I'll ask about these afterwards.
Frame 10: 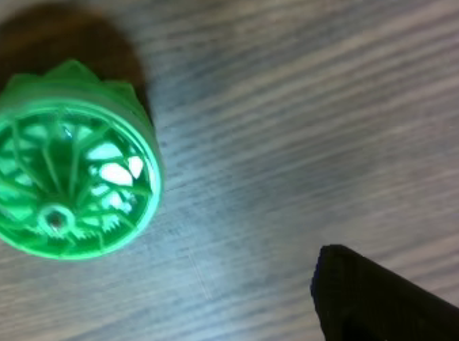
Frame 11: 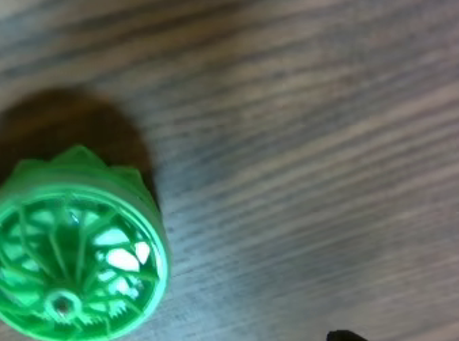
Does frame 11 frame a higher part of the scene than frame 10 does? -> yes
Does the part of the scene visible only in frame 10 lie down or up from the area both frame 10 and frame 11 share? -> down
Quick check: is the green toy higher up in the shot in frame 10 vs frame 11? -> yes
